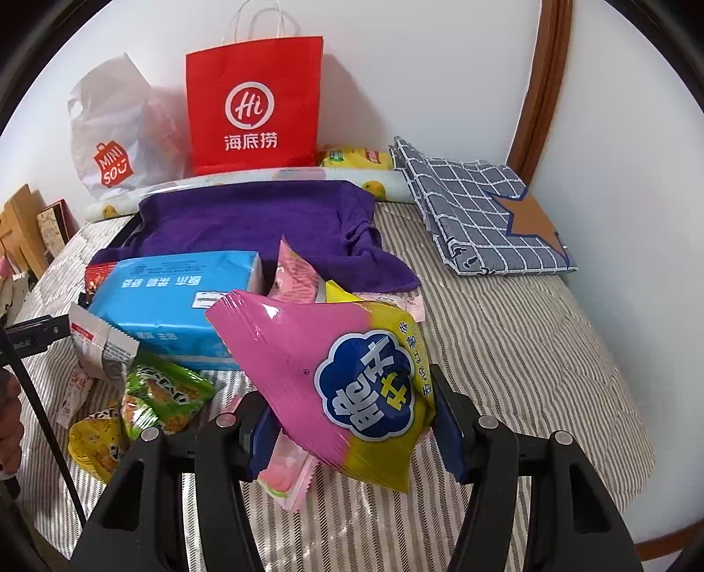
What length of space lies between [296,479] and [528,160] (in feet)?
2.290

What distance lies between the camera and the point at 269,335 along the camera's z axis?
8.3 cm

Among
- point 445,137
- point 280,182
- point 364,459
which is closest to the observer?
point 364,459

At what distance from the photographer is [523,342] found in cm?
23.8

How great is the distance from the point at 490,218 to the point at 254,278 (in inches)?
13.73

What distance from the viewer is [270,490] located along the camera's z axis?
0.113m

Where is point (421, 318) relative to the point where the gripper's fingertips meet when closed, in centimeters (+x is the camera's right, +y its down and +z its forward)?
(5.9, -1.9, 11.7)

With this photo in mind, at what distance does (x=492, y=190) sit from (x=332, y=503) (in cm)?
51.0

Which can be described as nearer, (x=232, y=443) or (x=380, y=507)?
(x=232, y=443)

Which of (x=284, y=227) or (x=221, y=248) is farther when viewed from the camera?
(x=284, y=227)

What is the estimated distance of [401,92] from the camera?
413mm

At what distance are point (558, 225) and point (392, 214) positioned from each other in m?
0.371

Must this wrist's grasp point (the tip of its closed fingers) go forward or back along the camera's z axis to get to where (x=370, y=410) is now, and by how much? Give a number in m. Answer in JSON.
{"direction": "back", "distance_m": 0.046}

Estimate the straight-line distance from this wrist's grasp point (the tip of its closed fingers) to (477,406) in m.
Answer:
0.120

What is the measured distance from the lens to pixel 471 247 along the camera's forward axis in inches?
11.78

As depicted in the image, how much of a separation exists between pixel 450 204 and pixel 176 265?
0.342 metres

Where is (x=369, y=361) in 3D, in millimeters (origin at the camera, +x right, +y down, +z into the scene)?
(4, 19, 85)

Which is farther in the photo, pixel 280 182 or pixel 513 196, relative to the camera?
pixel 513 196

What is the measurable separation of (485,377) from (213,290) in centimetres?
22.5

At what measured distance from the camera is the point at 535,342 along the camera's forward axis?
0.241m

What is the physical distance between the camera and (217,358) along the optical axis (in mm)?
170

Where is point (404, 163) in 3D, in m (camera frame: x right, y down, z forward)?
(0.076, -0.220, 0.390)

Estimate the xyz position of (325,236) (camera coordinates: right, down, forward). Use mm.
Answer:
(-37, -76, 315)

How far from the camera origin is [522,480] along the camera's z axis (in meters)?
0.143

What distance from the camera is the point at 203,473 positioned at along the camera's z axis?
50 mm

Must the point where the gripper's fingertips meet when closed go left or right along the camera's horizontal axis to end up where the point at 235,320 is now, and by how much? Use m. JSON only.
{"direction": "left", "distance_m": 0.041}

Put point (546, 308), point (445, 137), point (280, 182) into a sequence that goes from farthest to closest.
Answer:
point (445, 137) > point (280, 182) > point (546, 308)
